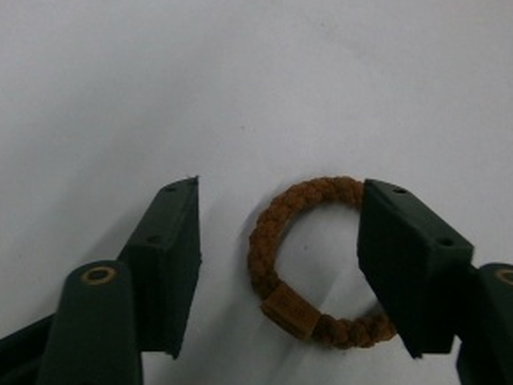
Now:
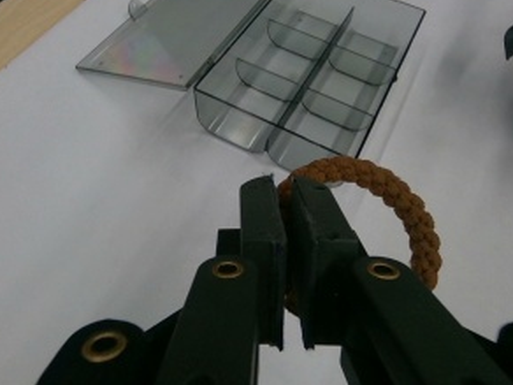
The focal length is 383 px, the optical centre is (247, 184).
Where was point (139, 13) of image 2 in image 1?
out of view
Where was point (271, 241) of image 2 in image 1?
on the gripper
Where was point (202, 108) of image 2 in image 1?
out of view
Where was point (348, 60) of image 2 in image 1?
out of view
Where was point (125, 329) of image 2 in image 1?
on the gripper
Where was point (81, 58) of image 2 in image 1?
out of view
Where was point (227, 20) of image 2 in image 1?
out of view
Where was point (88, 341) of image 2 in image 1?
on the gripper
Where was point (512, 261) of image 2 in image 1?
out of view
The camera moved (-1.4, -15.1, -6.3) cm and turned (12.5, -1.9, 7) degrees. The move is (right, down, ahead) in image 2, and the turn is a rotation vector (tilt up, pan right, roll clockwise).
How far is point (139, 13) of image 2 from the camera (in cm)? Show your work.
Same point in image 1: out of view, so can't triangulate
Depth ≈ 36.8 cm
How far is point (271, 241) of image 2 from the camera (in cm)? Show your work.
Same point in image 1: it moves with the camera, so can't triangulate
Depth ≈ 7.6 cm
